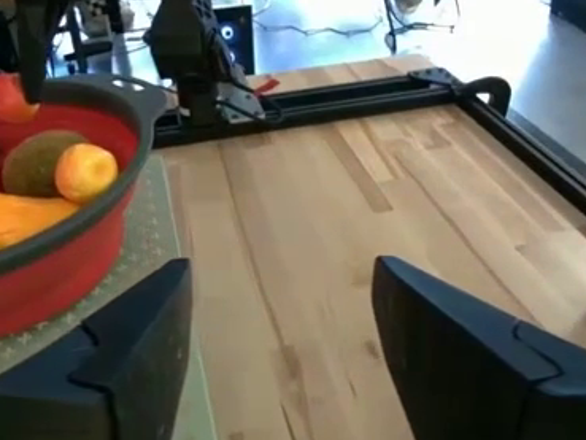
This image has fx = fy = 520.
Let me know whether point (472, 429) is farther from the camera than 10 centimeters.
no
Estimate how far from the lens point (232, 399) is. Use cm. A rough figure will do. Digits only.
40
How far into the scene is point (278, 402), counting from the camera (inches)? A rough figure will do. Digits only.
16
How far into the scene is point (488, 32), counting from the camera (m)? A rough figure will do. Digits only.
3.25
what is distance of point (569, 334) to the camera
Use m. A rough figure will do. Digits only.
0.45
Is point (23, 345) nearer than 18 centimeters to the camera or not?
no
